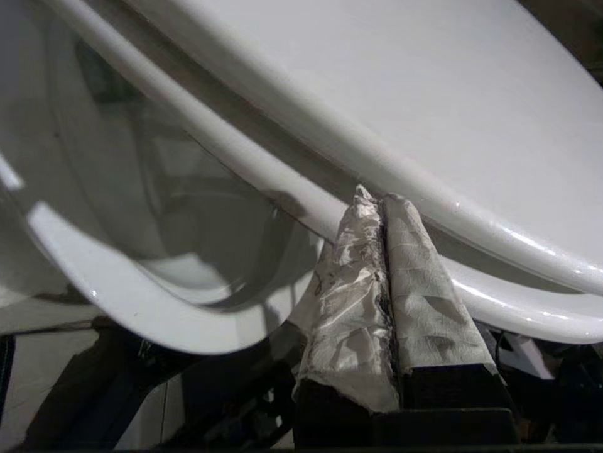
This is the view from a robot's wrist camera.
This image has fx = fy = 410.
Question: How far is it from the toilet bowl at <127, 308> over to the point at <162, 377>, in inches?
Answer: 10.7 in

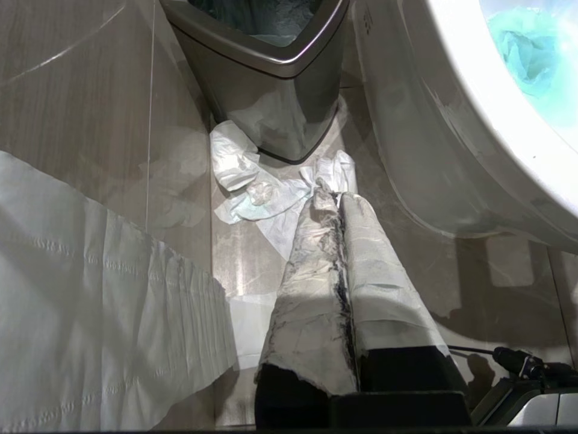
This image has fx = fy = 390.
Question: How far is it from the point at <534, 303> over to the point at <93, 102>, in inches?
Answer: 28.2 in

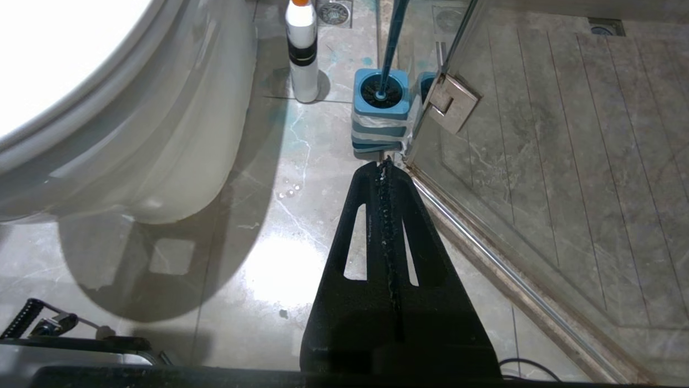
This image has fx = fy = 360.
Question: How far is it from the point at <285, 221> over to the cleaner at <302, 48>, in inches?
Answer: 13.2 in

